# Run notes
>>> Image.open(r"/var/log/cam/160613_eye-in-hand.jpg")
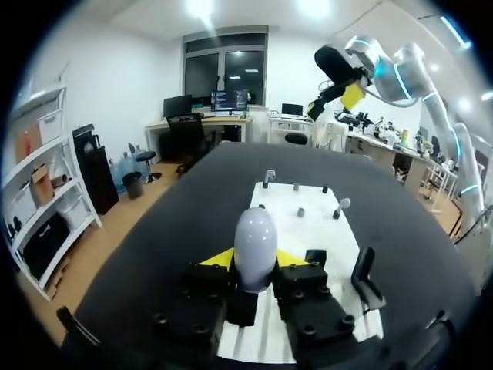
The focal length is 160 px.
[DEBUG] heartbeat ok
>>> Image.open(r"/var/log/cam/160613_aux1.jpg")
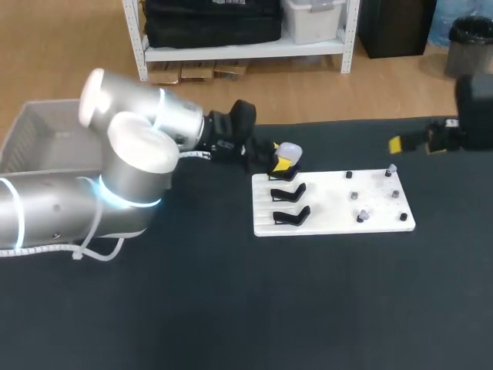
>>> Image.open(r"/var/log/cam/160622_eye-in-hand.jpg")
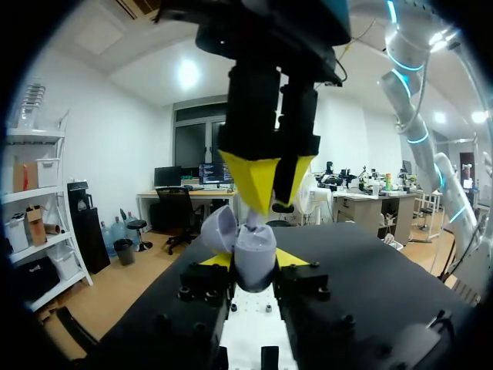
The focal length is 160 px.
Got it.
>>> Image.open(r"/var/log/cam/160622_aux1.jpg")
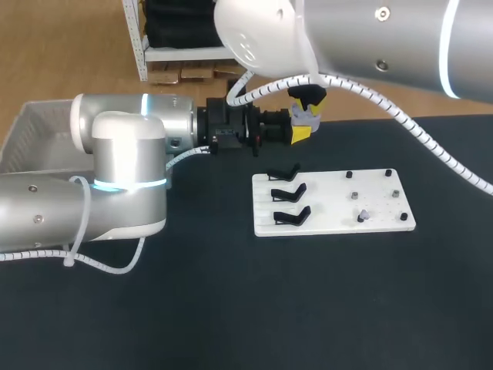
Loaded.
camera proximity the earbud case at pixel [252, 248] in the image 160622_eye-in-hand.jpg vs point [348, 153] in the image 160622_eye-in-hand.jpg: the earbud case at pixel [252, 248] in the image 160622_eye-in-hand.jpg
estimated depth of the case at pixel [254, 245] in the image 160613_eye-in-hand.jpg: 0.077 m
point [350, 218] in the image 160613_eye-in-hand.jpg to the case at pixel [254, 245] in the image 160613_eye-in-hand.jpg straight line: 0.229 m
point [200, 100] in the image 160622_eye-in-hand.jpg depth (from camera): 2.783 m
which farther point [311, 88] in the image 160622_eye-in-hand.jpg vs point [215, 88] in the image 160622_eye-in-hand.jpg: point [215, 88] in the image 160622_eye-in-hand.jpg
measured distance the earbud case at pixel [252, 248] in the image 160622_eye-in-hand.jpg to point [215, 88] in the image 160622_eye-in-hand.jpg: 3.016 m
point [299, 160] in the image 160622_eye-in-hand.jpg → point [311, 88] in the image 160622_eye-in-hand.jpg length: 0.049 m
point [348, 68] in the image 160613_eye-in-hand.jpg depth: 0.200 m
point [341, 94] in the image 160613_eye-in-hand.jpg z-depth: 0.248 m
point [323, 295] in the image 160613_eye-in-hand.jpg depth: 0.061 m
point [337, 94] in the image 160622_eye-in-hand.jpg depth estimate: 2.337 m
